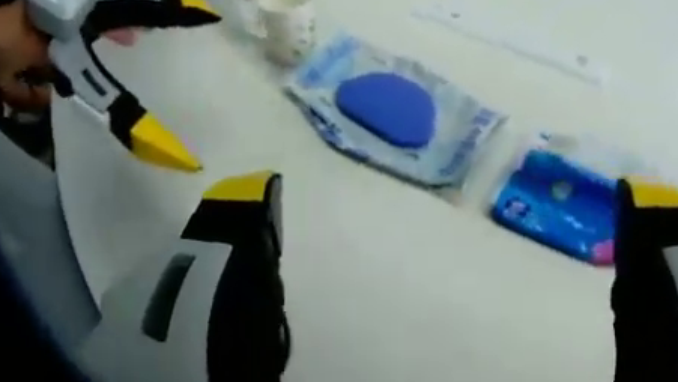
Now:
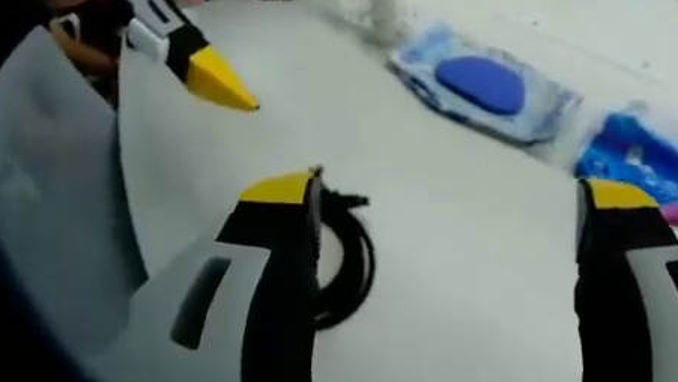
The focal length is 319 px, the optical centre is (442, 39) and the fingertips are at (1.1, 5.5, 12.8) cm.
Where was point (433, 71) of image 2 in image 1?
[333, 97]
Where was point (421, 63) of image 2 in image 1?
[320, 88]
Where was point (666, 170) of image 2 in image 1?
[599, 207]
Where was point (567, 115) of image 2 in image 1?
[482, 145]
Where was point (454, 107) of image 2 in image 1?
[354, 143]
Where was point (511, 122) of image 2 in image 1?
[417, 160]
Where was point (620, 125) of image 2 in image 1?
[541, 163]
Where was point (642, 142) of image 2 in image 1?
[570, 178]
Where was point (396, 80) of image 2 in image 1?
[294, 109]
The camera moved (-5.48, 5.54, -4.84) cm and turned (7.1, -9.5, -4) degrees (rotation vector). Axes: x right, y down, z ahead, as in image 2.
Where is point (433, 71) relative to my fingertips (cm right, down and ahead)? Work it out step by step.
Match in image 1: (333, 97)
Lens distortion: small
Corrected for the turn = (333, 97) rotated by (-7.1, 9.5, 4) degrees = (382, 130)
Shift in y = 130 - 71 = 59 px
Pixels from centre = 130 - 39 = 91 px
Depth = (focal length × move down - pixels from centre × move ahead) / shift = (319 × 5.54 - 91 × (-4.84)) / 59 = (1767.26 - (-440.44)) / 59 = 2207.7 / 59 = 37.4 cm
Right of the camera = (x - centre x) × depth / focal length = (433 - 442) × 37.4 / 319 = -1.1 cm
Down from the camera = (y - centre y) × depth / focal length = (71 - 39) × 37.4 / 319 = 3.8 cm
From the fingertips = (right, down, depth) - fingertips = (-1.1, 3.8, 37.4) - (1.1, 5.5, 12.8) = (-2.2, -1.7, 24.6) cm
Would the fingertips close on that exact spot? no
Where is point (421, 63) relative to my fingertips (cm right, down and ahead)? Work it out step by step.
Match in image 1: (320, 88)
Lens distortion: small
Corrected for the turn = (320, 88) rotated by (-7.1, 9.5, 4) degrees = (371, 119)
Shift in y = 119 - 63 = 56 px
Pixels from centre = 119 - 39 = 80 px
Depth = (focal length × move down - pixels from centre × move ahead) / shift = (319 × 5.54 - 80 × (-4.84)) / 56 = (1767.26 - (-387.2)) / 56 = 2154.46 / 56 = 38.5 cm
Right of the camera = (x - centre x) × depth / focal length = (421 - 442) × 38.5 / 319 = -2.5 cm
Down from the camera = (y - centre y) × depth / focal length = (63 - 39) × 38.5 / 319 = 2.9 cm
From the fingertips = (right, down, depth) - fingertips = (-2.5, 2.9, 38.5) - (1.1, 5.5, 12.8) = (-3.6, -2.6, 25.7) cm
Would the fingertips close on that exact spot? no
